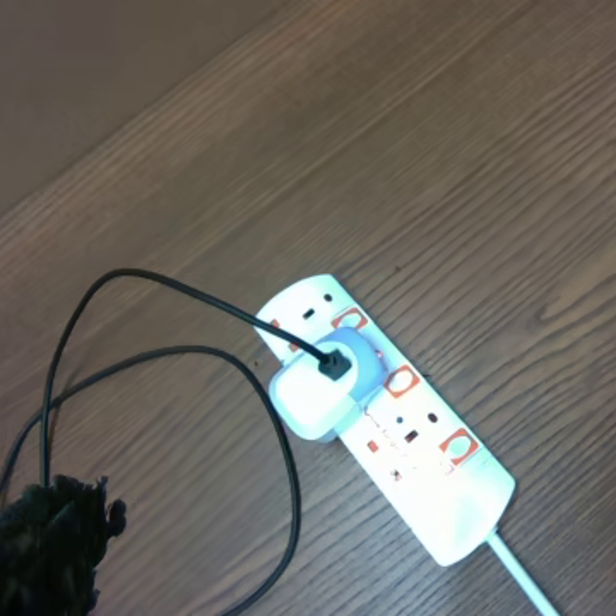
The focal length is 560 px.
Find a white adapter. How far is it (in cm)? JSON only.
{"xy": [307, 394], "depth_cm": 32.7}
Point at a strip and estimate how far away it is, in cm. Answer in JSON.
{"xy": [392, 420], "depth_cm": 34.5}
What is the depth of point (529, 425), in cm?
35.4
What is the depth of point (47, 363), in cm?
43.9
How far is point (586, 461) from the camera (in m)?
0.341
